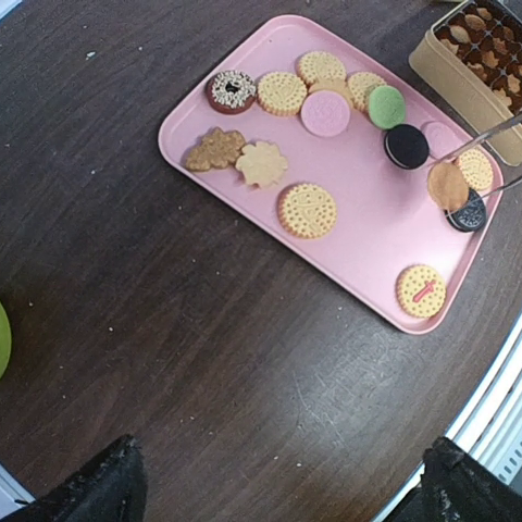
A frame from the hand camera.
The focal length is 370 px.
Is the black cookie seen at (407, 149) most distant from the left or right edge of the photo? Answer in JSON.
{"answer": "left"}
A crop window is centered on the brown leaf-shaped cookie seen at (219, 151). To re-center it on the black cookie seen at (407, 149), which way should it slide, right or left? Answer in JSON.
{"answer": "right"}
